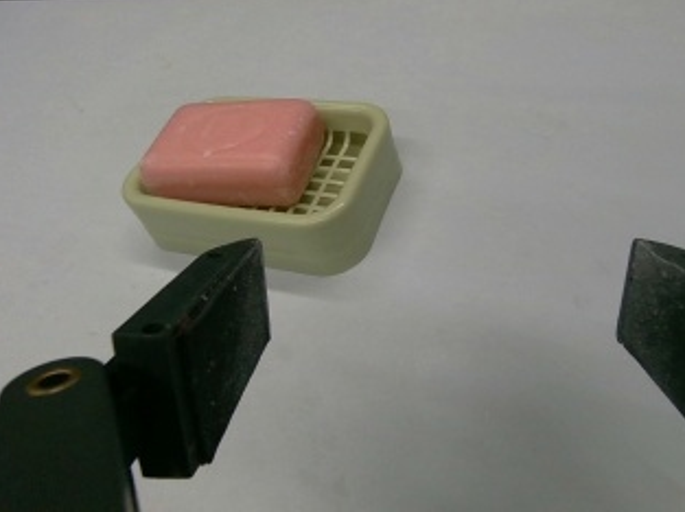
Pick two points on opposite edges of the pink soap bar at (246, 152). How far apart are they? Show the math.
True size ~ 7.9 cm
Edges: (147, 152), (318, 152)
Size in the image = 318 - 147 = 171 px
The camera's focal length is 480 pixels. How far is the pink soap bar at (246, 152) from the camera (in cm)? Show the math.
Depth = focal length * true size / size in the image = 480 * 7.9 / 171 = 22.2 cm
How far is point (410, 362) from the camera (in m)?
0.184
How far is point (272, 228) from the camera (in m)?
0.199
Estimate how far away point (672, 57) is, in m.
0.277
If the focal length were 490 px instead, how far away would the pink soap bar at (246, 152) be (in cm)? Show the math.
Depth = focal length * true size / size in the image = 490 * 7.9 / 171 = 22.6 cm
